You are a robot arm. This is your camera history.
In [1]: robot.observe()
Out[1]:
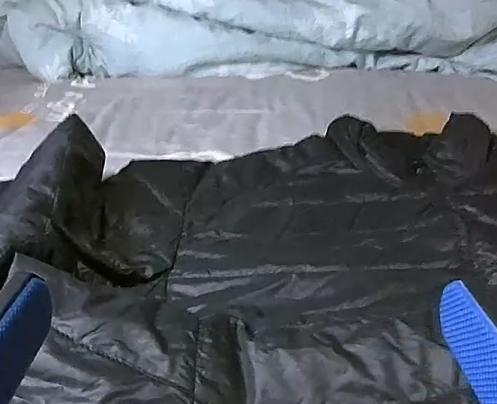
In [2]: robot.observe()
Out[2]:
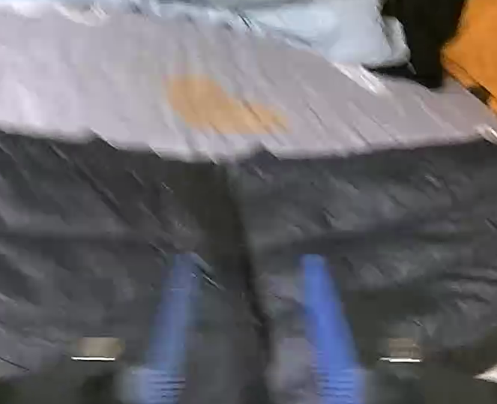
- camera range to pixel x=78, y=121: 42.7 cm.
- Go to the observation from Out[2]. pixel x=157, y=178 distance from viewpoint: 33.6 cm.
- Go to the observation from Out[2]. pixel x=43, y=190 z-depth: 28.6 cm.
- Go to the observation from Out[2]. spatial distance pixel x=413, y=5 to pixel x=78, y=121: 76.0 cm.
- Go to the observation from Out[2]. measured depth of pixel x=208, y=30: 68.8 cm.
